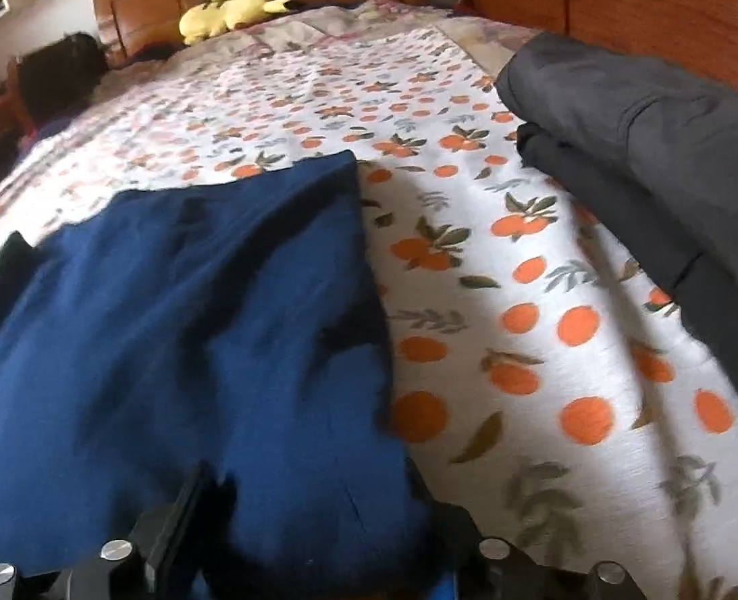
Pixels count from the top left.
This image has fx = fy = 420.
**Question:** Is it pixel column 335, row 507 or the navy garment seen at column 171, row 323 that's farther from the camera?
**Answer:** navy garment seen at column 171, row 323

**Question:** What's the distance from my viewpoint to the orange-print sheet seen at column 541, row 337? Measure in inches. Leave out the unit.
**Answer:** 6.5

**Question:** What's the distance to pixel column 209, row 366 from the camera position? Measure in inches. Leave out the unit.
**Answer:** 5.8

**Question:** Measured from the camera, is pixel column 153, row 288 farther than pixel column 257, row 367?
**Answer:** yep

